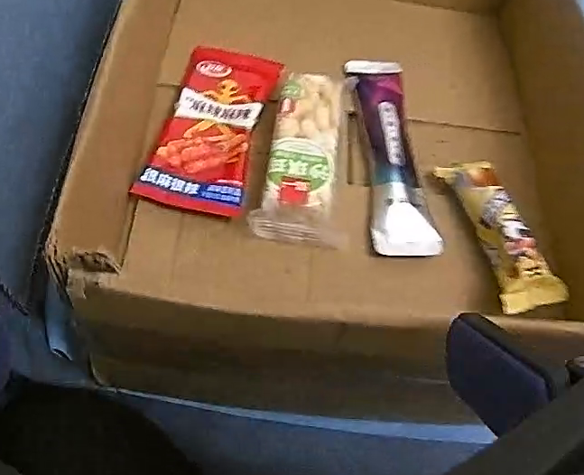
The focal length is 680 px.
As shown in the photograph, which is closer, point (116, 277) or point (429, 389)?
point (116, 277)

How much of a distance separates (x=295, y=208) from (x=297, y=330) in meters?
0.12

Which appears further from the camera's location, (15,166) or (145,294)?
(15,166)

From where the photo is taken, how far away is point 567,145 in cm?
41.3

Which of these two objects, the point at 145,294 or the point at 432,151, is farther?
the point at 432,151

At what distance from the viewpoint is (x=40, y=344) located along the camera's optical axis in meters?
0.33

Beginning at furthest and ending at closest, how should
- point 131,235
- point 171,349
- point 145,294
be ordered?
1. point 131,235
2. point 171,349
3. point 145,294

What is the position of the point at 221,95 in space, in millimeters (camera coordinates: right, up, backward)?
(-47, 95, -442)

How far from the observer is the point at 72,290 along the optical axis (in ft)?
0.86

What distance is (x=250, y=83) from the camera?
45.1 centimetres

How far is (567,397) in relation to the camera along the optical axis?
0.09 m

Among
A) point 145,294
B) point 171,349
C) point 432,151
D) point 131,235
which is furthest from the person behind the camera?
point 432,151

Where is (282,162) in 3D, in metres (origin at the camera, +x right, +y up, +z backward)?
(-0.006, 0.044, -0.396)

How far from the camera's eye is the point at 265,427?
14.68 inches

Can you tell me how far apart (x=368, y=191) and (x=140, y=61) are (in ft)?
0.54

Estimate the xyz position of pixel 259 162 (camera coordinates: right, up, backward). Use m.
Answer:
(-0.020, 0.047, -0.423)

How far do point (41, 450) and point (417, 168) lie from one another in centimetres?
29.3

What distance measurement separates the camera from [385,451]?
0.38 meters

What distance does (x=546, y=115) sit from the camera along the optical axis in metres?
0.44

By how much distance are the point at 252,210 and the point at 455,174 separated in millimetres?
137

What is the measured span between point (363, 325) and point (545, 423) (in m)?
0.19

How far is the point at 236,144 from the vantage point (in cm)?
41.8

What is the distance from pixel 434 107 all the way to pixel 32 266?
30.2 cm
